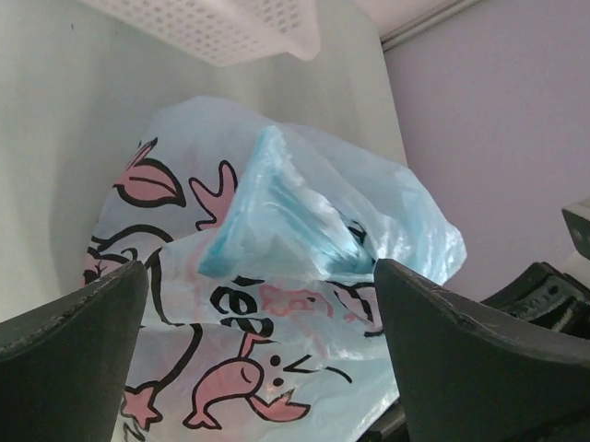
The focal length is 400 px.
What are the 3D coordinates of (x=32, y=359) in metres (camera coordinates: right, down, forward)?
(-0.051, 0.027, 0.073)

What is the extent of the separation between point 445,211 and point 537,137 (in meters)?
0.210

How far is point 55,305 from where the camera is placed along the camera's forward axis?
96mm

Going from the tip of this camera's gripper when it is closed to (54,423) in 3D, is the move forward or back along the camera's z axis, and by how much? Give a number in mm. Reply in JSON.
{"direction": "back", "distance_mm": 68}

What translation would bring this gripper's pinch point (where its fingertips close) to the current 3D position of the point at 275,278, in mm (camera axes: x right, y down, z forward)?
(5, 5, 21)

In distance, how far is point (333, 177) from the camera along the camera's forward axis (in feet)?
0.601

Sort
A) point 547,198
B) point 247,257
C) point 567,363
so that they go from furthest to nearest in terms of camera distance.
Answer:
1. point 547,198
2. point 247,257
3. point 567,363

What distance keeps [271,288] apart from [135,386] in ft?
0.368

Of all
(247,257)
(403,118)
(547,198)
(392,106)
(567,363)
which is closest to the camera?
(567,363)

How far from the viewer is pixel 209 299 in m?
0.177

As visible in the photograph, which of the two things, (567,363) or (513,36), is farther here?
(513,36)

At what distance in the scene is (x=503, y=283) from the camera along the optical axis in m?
0.786

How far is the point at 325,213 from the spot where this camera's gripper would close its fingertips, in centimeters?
3.8

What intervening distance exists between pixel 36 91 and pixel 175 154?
11.5 cm

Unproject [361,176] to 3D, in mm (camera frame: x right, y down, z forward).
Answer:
(33, -22, 201)

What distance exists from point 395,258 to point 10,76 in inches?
10.56

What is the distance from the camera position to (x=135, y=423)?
0.228 m

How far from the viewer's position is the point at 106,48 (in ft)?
1.029

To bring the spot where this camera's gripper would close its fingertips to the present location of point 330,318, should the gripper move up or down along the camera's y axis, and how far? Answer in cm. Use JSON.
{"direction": "down", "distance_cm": 2.3}

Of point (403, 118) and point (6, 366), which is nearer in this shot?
point (6, 366)

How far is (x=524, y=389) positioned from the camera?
68mm

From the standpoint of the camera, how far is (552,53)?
76.0 cm

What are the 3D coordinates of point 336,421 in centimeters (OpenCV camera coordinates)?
(2.1, 10.3, 20.4)

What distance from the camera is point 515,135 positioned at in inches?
31.00

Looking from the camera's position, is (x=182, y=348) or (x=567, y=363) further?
(x=182, y=348)

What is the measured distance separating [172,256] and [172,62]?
258 millimetres

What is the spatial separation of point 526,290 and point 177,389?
0.840ft
